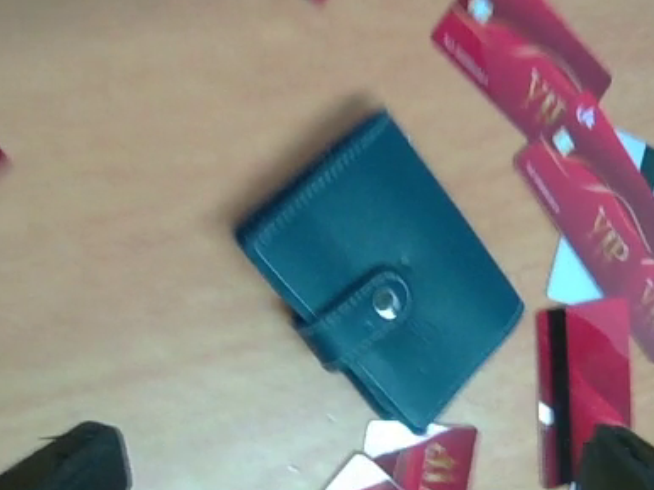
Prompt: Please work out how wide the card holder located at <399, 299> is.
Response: 7.8 cm

